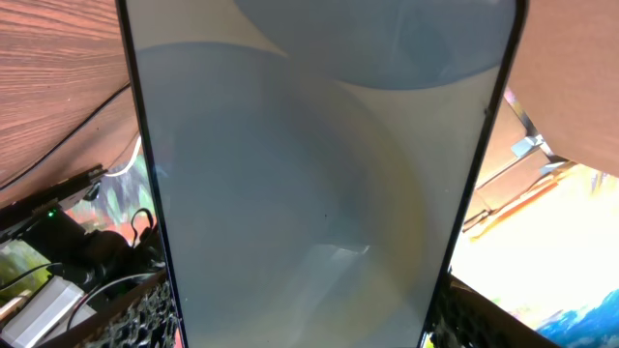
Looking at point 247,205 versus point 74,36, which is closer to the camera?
point 247,205

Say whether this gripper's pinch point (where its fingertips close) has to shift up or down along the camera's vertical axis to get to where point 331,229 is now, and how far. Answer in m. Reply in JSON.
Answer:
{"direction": "up", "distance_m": 0.020}

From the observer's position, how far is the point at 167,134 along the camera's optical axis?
2.70 inches

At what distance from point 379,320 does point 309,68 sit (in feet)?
0.229

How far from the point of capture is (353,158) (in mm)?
71

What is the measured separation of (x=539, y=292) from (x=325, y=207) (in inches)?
53.34

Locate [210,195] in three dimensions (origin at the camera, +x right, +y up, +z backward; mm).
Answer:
(-23, -5, -74)

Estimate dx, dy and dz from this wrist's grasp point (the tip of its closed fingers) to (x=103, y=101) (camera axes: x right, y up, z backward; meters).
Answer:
(-0.266, 0.129, -0.308)

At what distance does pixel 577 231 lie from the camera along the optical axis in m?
1.009

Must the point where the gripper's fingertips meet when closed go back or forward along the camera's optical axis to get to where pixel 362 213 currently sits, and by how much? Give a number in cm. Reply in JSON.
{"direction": "back", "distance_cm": 2.0}

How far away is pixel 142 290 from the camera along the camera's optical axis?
0.076m

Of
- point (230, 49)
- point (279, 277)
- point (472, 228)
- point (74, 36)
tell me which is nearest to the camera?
point (230, 49)

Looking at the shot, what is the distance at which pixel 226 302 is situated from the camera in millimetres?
86

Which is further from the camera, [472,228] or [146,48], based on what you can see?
[472,228]

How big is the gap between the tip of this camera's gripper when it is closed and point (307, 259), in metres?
0.019

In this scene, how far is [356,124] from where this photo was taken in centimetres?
6.8

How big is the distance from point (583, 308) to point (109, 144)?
1.516 meters

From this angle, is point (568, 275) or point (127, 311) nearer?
point (127, 311)

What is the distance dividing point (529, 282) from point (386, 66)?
4.351 ft

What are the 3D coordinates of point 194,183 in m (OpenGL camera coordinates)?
(-0.027, -0.002, -0.073)

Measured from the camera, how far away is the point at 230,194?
0.073 metres

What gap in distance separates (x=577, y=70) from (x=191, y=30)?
704mm

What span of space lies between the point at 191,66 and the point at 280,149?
0.97 inches

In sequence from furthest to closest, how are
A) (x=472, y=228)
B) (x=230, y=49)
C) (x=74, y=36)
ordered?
(x=472, y=228) → (x=74, y=36) → (x=230, y=49)

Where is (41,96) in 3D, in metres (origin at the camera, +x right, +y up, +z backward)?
(-0.256, 0.075, -0.296)

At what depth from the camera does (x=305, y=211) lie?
7.5cm

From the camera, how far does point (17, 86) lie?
0.261m
